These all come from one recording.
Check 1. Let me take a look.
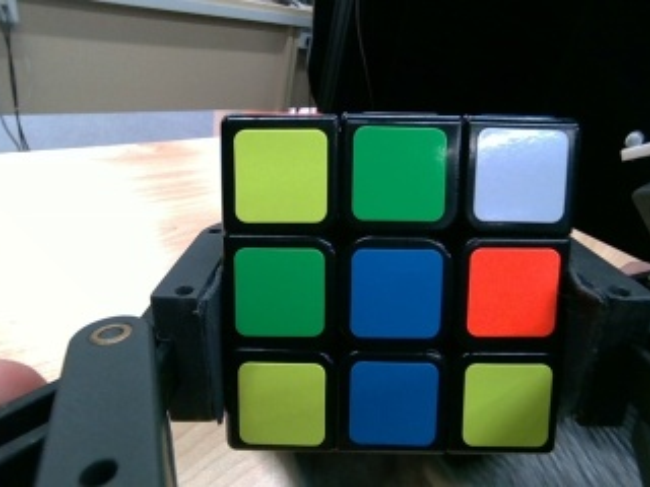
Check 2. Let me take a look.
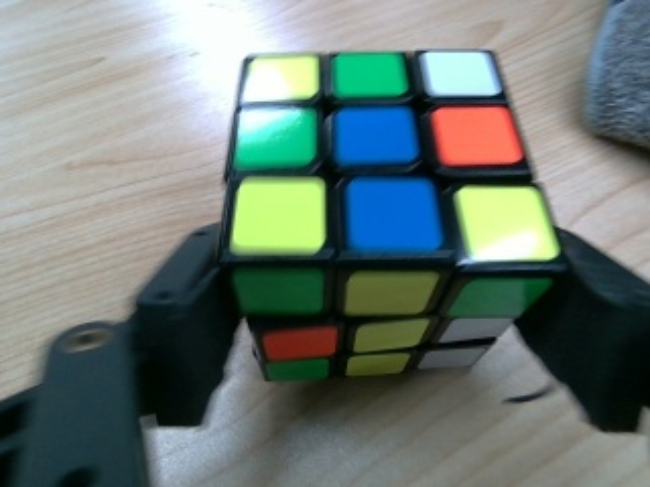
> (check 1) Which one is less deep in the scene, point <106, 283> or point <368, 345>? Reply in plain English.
The nearer one is point <368, 345>.
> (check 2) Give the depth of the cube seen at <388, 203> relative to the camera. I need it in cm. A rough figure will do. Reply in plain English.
Close to 7 cm.
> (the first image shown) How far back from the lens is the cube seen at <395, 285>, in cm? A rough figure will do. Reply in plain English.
I'd estimate 8 cm.
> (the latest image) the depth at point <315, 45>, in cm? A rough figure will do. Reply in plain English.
About 19 cm from the camera.
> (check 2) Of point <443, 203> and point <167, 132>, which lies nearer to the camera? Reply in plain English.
Looks like point <443, 203>.
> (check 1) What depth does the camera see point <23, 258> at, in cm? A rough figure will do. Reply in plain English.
Approximately 29 cm.
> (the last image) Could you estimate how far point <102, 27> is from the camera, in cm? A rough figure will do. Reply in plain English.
Looks like 21 cm.
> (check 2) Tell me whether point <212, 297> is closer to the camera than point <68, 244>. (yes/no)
Yes
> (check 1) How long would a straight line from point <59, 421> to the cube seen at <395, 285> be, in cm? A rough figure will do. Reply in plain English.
Close to 6 cm.
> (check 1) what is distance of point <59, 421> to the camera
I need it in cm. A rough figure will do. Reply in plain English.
I'd estimate 5 cm.
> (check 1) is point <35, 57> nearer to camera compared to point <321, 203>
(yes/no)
No
